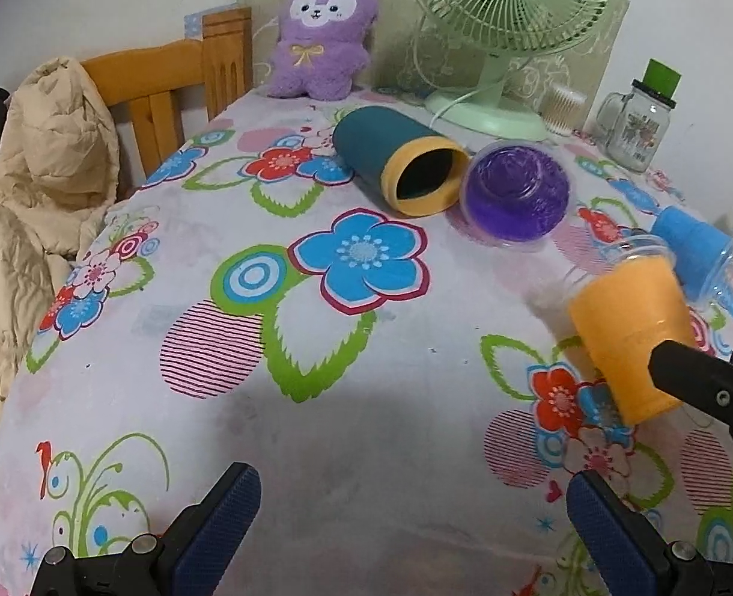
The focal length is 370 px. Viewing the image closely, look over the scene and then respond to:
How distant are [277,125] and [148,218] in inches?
7.67

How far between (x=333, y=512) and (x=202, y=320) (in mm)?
121

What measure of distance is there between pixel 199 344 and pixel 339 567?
12.5 cm

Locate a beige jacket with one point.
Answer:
(16, 211)

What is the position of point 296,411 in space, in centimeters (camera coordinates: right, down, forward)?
(-3.1, 4.8, 15.4)

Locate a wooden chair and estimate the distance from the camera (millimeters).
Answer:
[166, 91], 493 millimeters

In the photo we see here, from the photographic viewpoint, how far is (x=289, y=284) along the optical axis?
20.7 centimetres

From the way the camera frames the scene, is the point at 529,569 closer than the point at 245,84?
Yes

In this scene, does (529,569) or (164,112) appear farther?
(164,112)

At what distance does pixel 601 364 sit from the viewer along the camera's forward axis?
155 millimetres

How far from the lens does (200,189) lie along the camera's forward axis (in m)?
0.281

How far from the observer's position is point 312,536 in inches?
4.60

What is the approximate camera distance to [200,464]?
133 mm

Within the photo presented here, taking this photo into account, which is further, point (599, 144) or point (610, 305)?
point (599, 144)

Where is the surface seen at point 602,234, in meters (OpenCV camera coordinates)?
(0.206, -0.065, 0.278)

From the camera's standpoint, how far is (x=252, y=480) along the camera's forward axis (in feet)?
0.323

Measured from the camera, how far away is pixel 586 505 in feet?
0.262

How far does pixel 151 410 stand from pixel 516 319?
0.199 meters

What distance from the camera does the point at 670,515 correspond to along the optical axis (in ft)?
0.373
